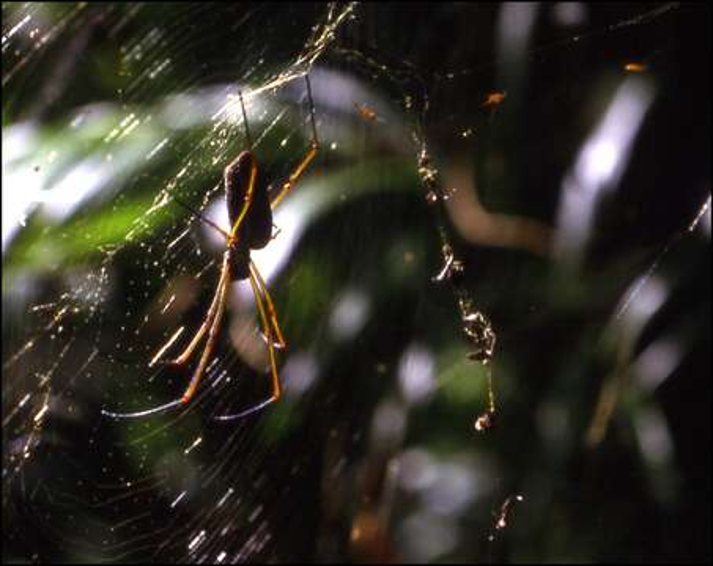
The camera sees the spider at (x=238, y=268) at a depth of 12 in.
